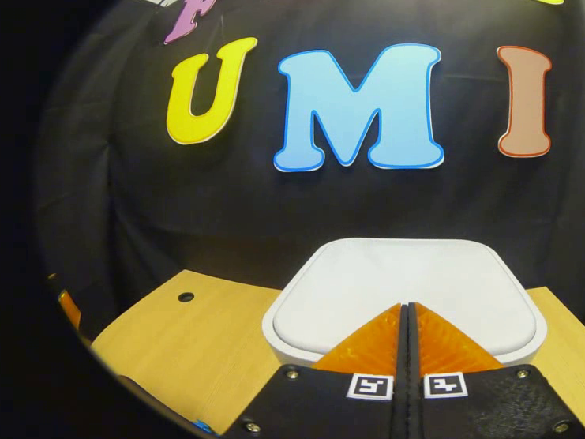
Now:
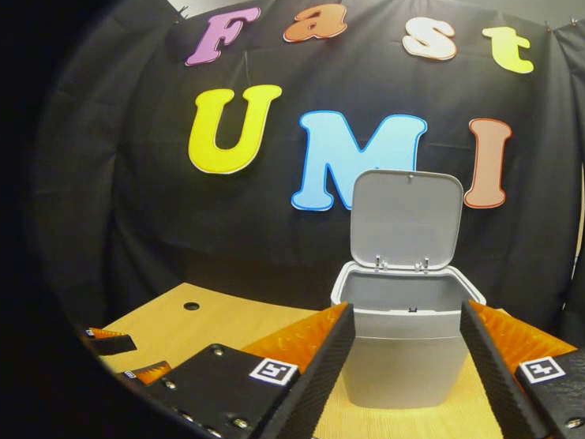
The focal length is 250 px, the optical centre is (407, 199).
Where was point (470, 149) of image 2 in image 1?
[502, 81]
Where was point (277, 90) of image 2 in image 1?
[252, 41]
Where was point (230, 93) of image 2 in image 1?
[204, 57]
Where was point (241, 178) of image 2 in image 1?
[221, 146]
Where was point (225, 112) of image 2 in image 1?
[199, 76]
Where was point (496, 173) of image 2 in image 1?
[538, 112]
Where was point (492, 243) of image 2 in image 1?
[535, 204]
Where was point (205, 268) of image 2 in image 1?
[202, 252]
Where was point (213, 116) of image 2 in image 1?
[188, 83]
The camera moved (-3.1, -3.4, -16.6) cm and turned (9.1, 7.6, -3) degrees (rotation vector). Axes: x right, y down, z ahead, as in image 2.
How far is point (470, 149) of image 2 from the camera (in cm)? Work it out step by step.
Match in image 1: (502, 81)
Lens distortion: too large to triangulate
Depth by eye ~ 68.0 cm
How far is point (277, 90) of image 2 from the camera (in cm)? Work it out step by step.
Match in image 1: (252, 41)
Lens distortion: too large to triangulate
Depth by eye ~ 57.5 cm
